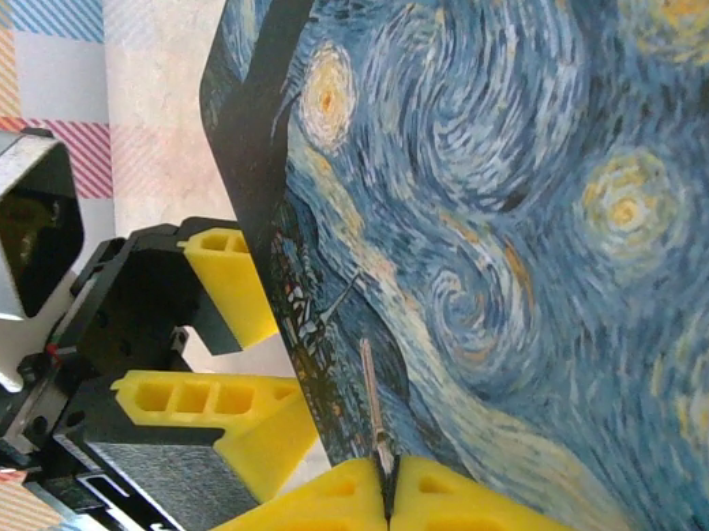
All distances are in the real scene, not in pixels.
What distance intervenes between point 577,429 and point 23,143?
0.16m

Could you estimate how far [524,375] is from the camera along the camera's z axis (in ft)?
0.28

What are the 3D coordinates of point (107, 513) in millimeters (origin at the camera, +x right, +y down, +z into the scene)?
(-83, 84, 180)

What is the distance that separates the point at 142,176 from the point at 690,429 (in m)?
0.52

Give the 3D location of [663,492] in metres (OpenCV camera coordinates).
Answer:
(0.042, 0.031, 0.069)

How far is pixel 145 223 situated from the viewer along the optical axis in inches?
20.47

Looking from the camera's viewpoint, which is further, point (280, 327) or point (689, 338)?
point (280, 327)

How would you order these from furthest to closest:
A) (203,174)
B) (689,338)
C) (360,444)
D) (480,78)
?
(203,174), (360,444), (480,78), (689,338)

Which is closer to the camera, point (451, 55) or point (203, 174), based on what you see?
point (451, 55)

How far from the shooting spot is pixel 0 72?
0.58 m

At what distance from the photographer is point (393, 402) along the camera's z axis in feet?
0.38

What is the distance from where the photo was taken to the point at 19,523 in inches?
26.87

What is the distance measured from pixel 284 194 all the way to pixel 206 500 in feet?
0.31

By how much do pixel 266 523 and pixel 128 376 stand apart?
111mm

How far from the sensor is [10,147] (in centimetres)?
15.6

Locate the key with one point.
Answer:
[372,402]

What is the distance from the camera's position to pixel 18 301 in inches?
6.15

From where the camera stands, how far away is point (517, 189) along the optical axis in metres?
0.08

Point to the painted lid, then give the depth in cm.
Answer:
(563, 204), 7.8 cm
